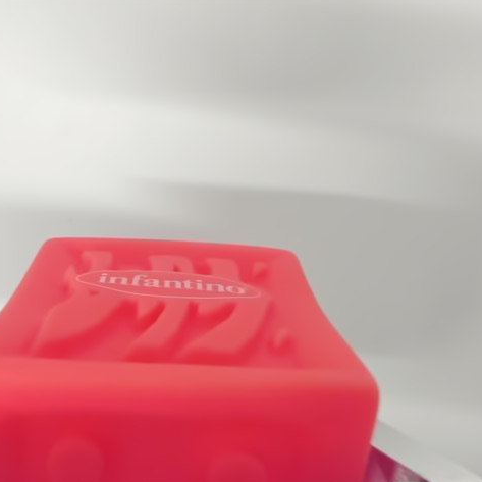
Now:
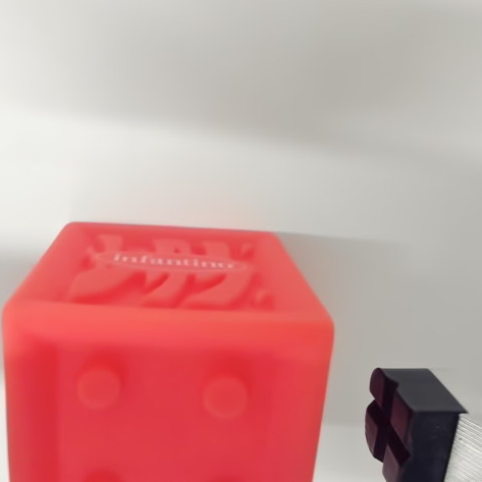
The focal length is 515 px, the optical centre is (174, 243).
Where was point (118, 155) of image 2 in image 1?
[135, 136]
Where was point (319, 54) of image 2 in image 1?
[279, 62]
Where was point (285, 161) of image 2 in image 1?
[257, 140]
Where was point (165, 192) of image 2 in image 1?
[169, 163]
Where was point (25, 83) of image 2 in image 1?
[68, 84]
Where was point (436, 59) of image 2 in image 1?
[364, 66]
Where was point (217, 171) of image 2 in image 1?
[207, 148]
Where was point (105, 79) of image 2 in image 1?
[125, 81]
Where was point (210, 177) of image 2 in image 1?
[202, 153]
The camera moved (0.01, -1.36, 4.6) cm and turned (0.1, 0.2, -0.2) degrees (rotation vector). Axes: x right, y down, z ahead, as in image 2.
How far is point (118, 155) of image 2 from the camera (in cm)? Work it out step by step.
In image 1: (135, 136)
Lens distortion: small
With the camera's turn undone = (135, 136) rotated by (-0.1, -0.2, 0.2) degrees = (134, 137)
Shift in y = 137 − 155 = -18 px
Pixels from centre = 137 − 243 = -106 px
Depth = (focal length × move down − pixels from centre × move ahead) ÷ shift = (515 × (-1.36) − (-106) × 4.6) ÷ (-18) = (-700.4 − (-487.6)) ÷ (-18) = -212.8 ÷ (-18) = 11.8 cm
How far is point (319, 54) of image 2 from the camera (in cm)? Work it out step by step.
In image 1: (279, 62)
Lens distortion: small
With the camera's turn undone = (279, 62) rotated by (-0.1, -0.2, 0.2) degrees = (278, 64)
Shift in x = 278 − 319 = -41 px
Pixels from centre = 278 − 174 = 104 px
Depth = (focal length × move right − pixels from centre × move ahead) ÷ shift = (515 × 0.01 − 104 × 4.6) ÷ (-41) = (5.15 − 478.4) ÷ (-41) = -473.25 ÷ (-41) = 11.5 cm
